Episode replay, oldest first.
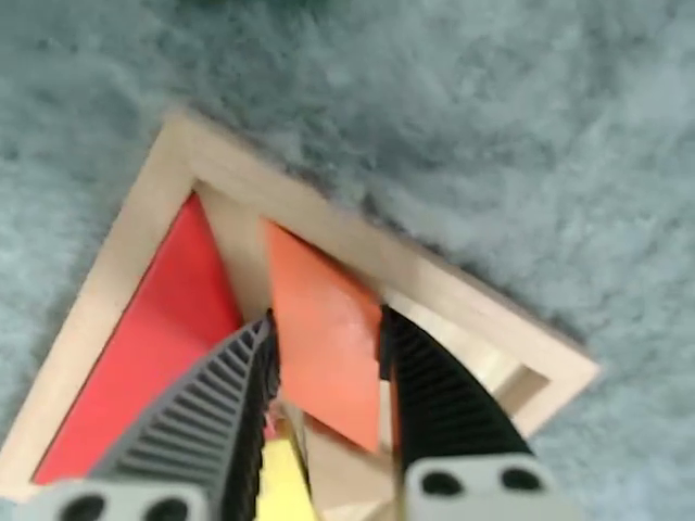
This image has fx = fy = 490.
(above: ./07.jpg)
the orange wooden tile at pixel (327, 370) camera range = 12.0 cm
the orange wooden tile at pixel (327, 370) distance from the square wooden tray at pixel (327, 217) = 3.9 cm
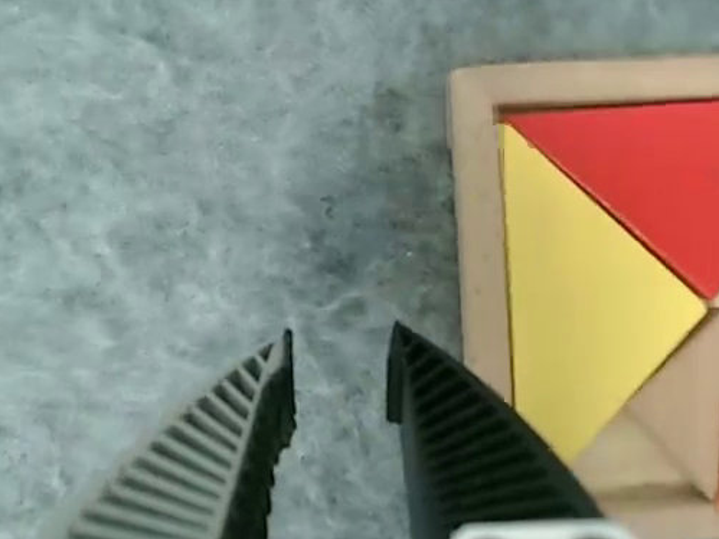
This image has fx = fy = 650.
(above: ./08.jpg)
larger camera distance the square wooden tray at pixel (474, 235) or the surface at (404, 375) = The square wooden tray at pixel (474, 235)
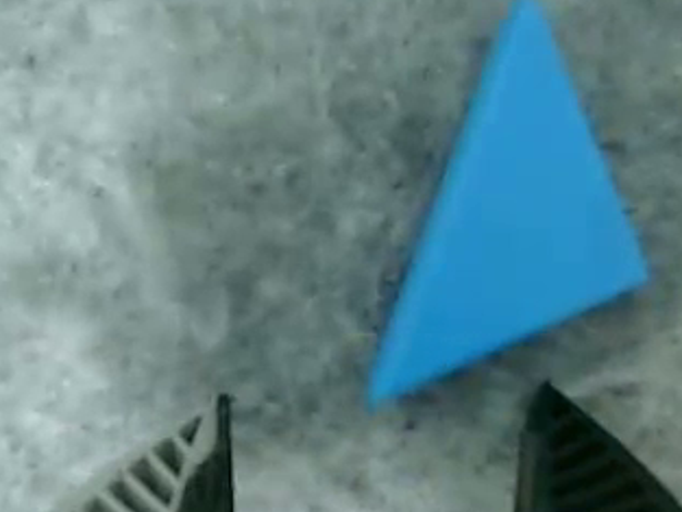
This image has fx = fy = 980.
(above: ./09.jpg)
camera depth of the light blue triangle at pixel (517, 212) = 10.8 cm
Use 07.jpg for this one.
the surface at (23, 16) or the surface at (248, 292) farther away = The surface at (248, 292)
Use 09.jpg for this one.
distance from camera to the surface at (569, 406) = 11.7 cm
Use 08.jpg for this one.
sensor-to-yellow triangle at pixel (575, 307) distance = 16.1 cm
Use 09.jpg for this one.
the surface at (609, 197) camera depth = 10.8 cm
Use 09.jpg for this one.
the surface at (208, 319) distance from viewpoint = 11.8 cm
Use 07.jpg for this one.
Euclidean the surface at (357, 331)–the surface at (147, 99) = 6.6 cm
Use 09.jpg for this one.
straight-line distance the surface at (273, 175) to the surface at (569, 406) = 4.5 cm
